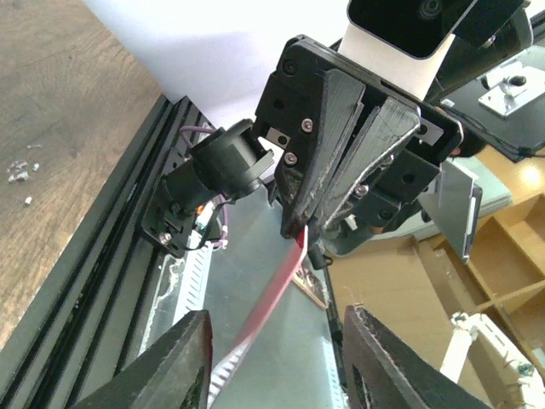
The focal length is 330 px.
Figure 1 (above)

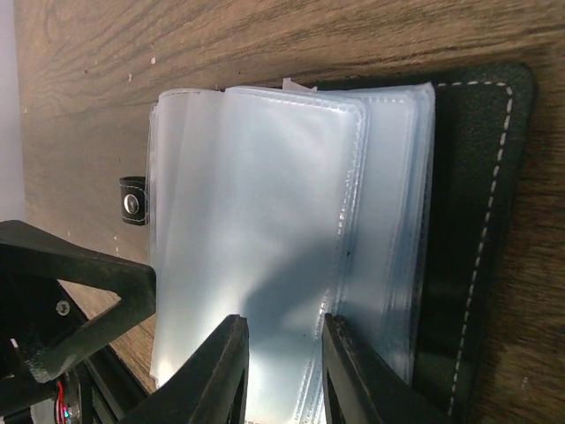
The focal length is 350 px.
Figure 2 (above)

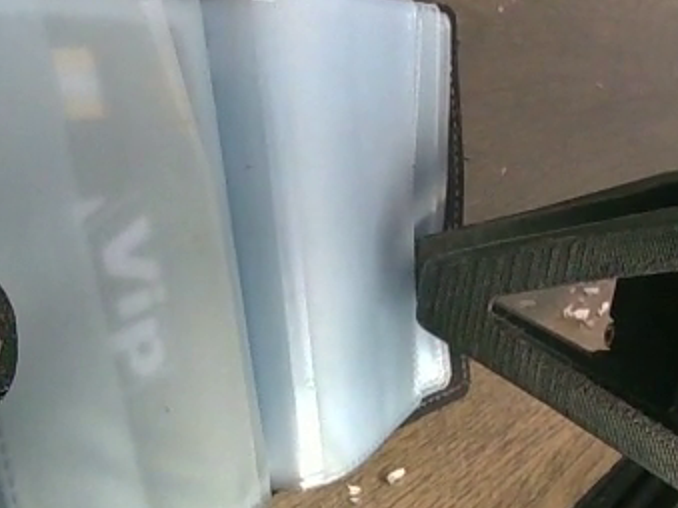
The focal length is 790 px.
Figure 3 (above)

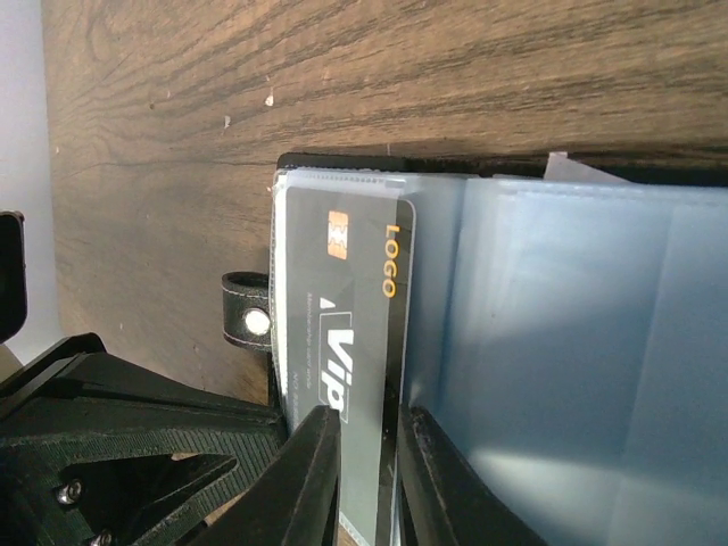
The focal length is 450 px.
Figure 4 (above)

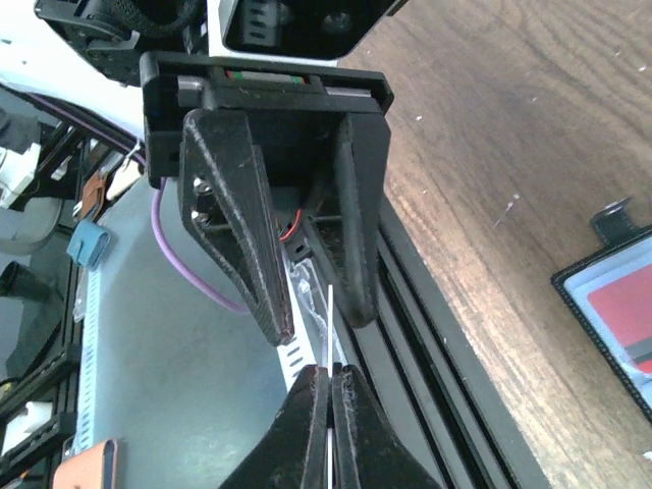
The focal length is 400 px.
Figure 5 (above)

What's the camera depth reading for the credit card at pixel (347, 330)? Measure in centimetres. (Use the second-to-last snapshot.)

10.7 cm

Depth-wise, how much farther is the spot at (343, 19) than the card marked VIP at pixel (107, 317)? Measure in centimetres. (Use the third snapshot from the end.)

3.6 cm

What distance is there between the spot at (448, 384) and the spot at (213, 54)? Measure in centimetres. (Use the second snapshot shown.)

13.8 cm

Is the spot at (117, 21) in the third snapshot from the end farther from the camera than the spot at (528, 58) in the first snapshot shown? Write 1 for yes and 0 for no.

0

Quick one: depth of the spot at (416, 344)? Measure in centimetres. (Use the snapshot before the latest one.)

9.2 cm

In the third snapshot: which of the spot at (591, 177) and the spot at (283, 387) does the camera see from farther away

the spot at (591, 177)

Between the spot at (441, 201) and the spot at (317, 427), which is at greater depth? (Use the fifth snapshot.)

the spot at (441, 201)

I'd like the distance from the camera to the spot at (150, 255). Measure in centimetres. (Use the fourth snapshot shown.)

26.0 cm

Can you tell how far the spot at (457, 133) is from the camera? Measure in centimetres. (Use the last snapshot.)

37.2 cm

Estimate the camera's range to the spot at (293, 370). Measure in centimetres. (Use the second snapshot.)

9.6 cm

